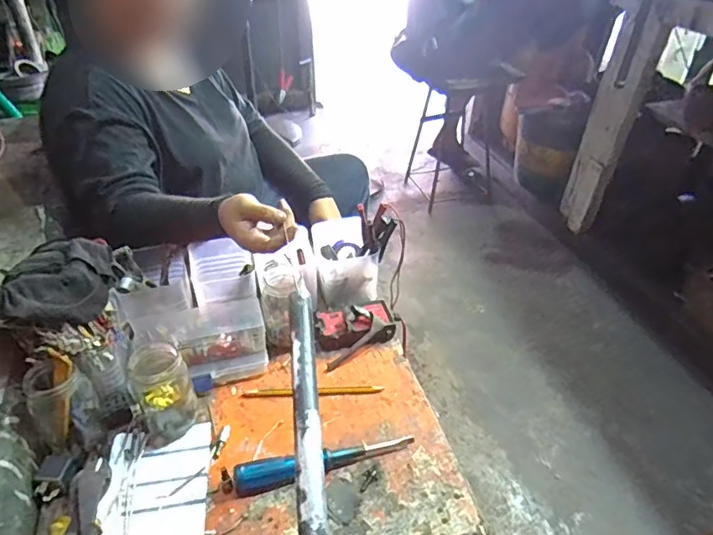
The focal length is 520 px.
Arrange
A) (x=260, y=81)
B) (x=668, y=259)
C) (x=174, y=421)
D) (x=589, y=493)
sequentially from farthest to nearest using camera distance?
(x=260, y=81) → (x=668, y=259) → (x=589, y=493) → (x=174, y=421)

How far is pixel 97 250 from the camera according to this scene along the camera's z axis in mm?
648

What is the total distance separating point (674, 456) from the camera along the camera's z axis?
115.1 cm

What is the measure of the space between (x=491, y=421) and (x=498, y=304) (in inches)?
17.11

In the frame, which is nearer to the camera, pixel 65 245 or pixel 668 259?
pixel 65 245

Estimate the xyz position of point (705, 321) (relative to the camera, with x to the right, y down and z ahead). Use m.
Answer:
(0.878, 0.136, 1.311)

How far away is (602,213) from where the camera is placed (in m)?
1.638

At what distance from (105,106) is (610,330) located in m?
1.368

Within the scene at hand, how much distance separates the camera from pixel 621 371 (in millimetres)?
1357

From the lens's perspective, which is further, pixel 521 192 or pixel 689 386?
pixel 521 192

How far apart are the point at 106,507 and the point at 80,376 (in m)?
0.138

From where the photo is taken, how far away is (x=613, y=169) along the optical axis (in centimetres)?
155.6

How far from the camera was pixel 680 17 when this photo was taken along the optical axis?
129.5 cm

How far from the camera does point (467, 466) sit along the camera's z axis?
1111mm

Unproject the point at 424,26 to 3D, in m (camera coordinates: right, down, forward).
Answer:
(0.208, -0.732, 1.584)

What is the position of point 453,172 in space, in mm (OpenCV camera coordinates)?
(405, -398, 2183)

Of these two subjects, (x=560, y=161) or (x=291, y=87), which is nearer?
(x=560, y=161)

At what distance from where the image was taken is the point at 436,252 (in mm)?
1760

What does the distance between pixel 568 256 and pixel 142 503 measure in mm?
1565

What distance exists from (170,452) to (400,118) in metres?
2.064

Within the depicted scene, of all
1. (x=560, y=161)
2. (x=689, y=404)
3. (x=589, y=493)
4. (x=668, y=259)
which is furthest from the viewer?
(x=560, y=161)

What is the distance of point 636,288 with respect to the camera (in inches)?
61.29

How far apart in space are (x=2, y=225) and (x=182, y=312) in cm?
36.2
